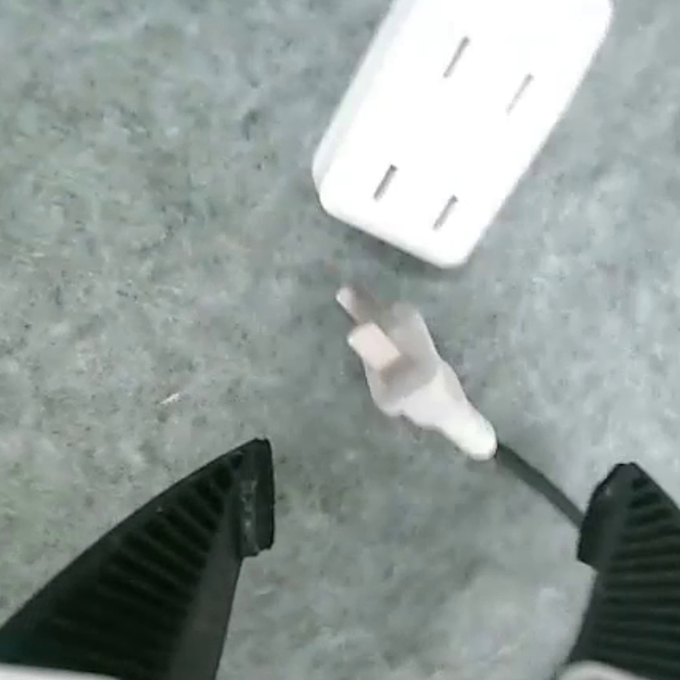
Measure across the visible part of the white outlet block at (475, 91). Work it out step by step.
Actual span: about 3.3 cm
Endpoints: (374, 38), (550, 130)
Apparent span = sqrt((550 - 374)^2 + (130 - 38)^2) = 199 px
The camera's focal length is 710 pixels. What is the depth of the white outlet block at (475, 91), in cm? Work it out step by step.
Depth = focal length * actual span / apparent span = 710 * 3.3 / 199 = 11.8 cm
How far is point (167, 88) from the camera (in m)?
0.125
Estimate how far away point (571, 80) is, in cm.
11.6
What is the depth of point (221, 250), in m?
0.141
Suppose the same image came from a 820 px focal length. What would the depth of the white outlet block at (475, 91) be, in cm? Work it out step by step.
Depth = focal length * actual span / apparent span = 820 * 3.3 / 199 = 13.6 cm
